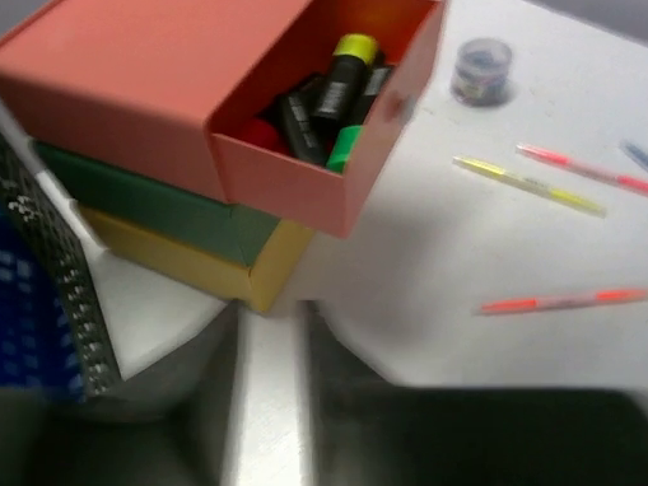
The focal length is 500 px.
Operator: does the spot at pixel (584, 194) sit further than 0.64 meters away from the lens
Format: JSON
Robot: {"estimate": false}
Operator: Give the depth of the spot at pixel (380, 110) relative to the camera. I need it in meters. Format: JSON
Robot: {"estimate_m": 0.294}
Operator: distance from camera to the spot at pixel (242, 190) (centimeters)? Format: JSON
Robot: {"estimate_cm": 31.3}
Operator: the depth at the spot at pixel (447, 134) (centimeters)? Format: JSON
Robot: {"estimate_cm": 57.8}
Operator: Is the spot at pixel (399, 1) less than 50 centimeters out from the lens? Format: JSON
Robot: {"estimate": true}
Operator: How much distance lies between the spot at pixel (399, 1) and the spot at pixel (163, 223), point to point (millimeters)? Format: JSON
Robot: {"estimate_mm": 243}
